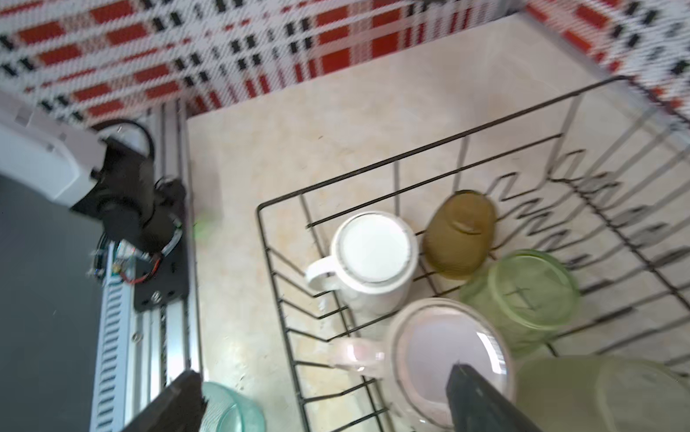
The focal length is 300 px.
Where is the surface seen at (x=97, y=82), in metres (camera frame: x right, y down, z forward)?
(-0.460, -0.231, 0.520)

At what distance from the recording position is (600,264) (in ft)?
1.215

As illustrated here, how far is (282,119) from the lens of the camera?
543 mm

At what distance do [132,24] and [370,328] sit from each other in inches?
23.26

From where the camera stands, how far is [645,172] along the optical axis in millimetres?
435

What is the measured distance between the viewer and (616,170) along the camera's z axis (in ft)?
1.440

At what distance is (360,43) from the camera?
0.654m

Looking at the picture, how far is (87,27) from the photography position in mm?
459

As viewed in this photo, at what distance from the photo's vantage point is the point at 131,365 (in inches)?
13.23

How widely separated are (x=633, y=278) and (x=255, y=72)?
2.214 ft

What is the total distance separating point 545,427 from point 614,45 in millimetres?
628

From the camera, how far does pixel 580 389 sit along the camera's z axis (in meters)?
0.201

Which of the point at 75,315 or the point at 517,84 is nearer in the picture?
the point at 75,315

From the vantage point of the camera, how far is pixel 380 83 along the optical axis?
57.4cm

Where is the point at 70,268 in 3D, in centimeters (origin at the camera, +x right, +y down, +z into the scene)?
(-41.1, 7.3, 41.0)

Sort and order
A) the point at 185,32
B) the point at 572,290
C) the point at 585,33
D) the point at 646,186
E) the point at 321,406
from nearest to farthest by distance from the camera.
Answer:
the point at 572,290, the point at 321,406, the point at 646,186, the point at 185,32, the point at 585,33

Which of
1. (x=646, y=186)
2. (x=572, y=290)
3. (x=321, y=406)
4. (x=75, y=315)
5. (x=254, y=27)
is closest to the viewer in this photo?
(x=572, y=290)

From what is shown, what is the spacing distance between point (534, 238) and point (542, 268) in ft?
0.515

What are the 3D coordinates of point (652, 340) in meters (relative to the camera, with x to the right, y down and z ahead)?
(0.319, 0.122, 0.326)

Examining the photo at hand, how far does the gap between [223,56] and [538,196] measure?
587 millimetres

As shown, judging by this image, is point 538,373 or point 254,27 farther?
point 254,27

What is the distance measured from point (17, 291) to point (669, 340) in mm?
819

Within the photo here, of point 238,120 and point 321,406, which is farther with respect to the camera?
point 238,120
